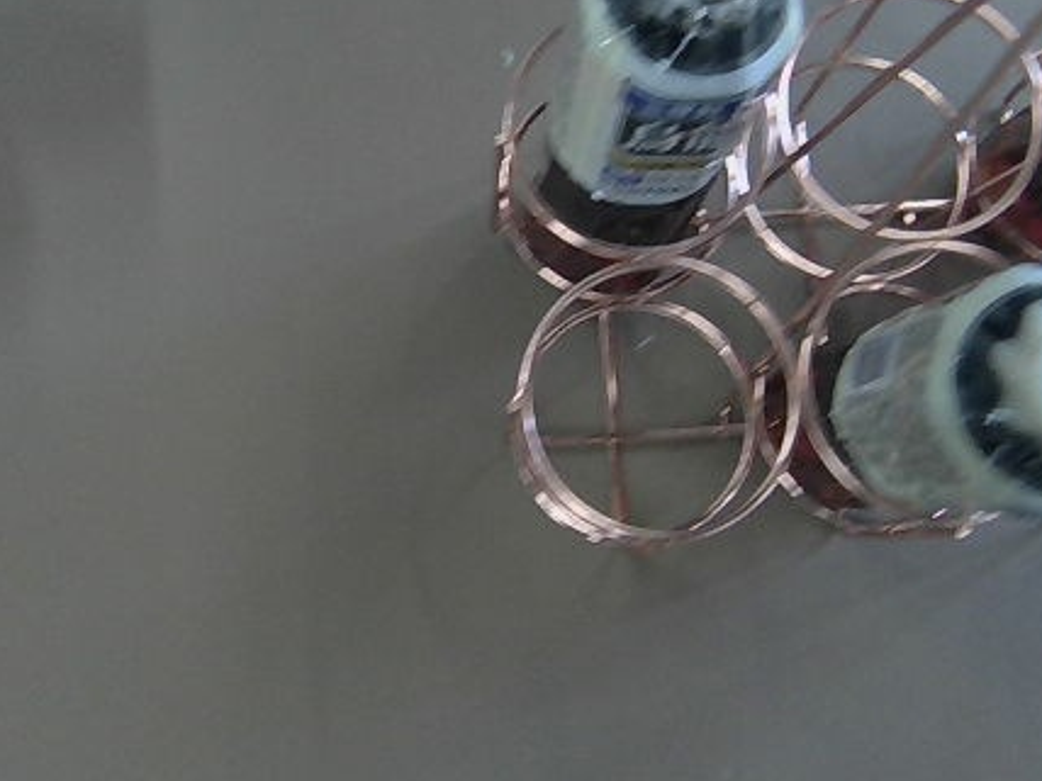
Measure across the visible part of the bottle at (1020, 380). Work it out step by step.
Physical size ≈ 6.3 cm
Opposite edges: (1018, 511), (1023, 266)
Size in the image = √((1023 - 1018)² + (511 - 266)²) = 245 px
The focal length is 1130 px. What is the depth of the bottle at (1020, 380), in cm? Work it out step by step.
Distance from the camera = focal length × physical size / size in the image = 1130 × 6.3 / 245 = 29.1 cm
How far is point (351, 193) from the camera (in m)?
0.476
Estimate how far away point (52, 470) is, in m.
0.456
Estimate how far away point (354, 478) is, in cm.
45.3
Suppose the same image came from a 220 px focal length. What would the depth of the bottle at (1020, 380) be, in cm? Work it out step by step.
Distance from the camera = focal length × physical size / size in the image = 220 × 6.3 / 245 = 5.7 cm
